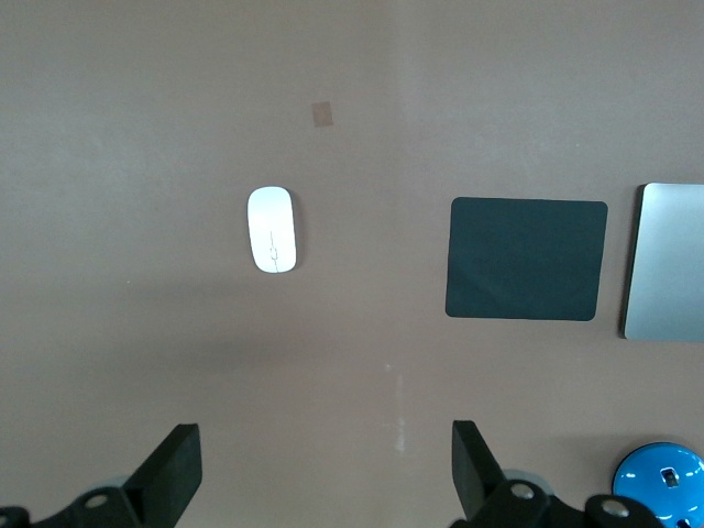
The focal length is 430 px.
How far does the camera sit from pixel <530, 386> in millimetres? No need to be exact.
605 mm

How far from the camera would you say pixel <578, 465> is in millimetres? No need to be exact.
628 mm

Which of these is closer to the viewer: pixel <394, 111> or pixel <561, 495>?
pixel <394, 111>

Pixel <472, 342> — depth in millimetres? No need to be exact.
593 mm

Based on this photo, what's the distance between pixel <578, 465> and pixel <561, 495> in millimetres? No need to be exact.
54 mm

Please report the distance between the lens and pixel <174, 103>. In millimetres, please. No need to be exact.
538 mm

